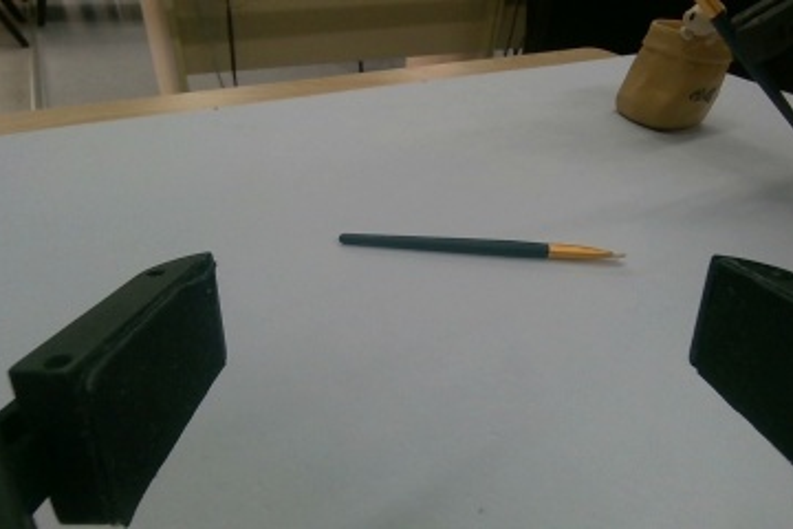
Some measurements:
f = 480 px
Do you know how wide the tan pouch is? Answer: 7.6 centimeters
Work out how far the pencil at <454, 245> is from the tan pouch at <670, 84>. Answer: 28.1 centimeters
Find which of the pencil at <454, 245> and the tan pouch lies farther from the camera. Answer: the tan pouch
